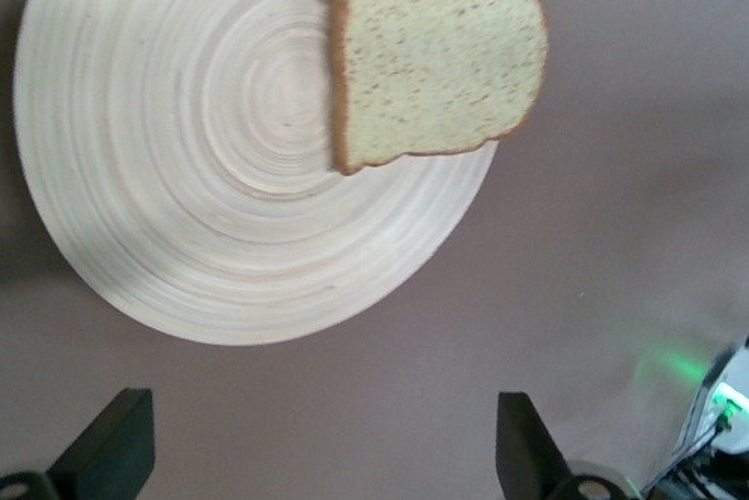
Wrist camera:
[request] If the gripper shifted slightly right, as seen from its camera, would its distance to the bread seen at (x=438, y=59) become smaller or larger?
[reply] smaller
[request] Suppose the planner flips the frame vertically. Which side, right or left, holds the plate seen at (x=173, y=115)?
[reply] left
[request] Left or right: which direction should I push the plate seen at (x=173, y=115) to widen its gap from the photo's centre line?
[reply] left
